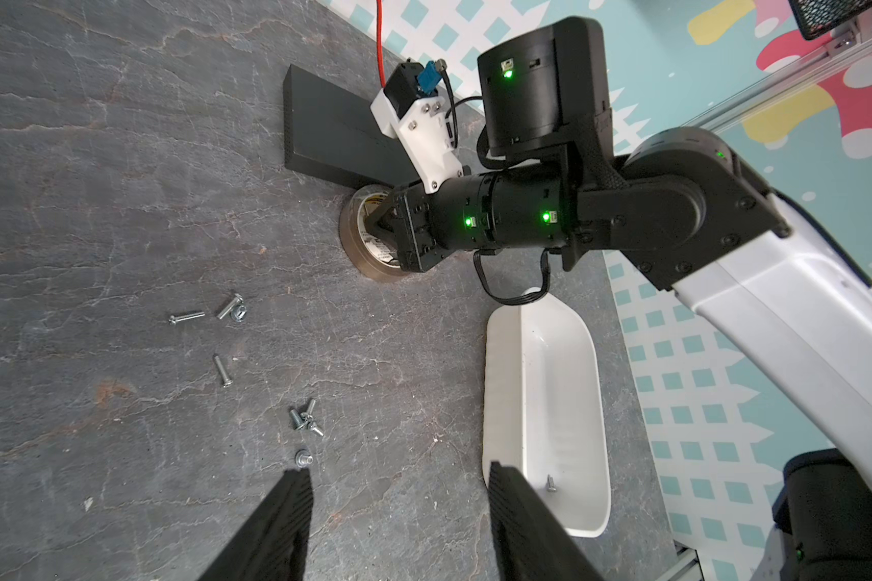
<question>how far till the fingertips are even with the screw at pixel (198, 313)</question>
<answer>Around 15.7 centimeters</answer>
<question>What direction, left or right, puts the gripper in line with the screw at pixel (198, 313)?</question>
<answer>Left</answer>
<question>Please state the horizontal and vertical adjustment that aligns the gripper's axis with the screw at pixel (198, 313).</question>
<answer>Left by 14.4 centimeters / down by 3.5 centimeters</answer>
